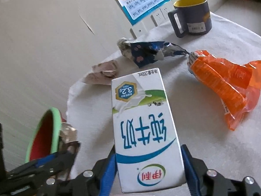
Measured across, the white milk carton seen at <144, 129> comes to 4.9 centimeters.
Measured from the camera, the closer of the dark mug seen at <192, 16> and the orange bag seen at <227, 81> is the orange bag.
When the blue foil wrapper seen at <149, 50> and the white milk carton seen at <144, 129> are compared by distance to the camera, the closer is the white milk carton.
